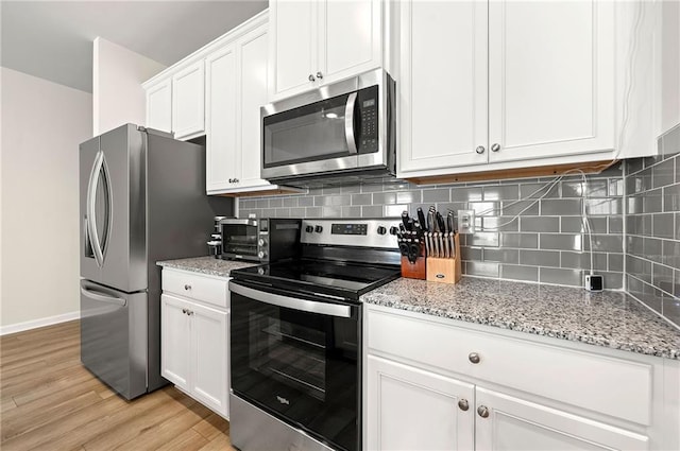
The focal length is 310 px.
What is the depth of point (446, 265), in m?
1.41
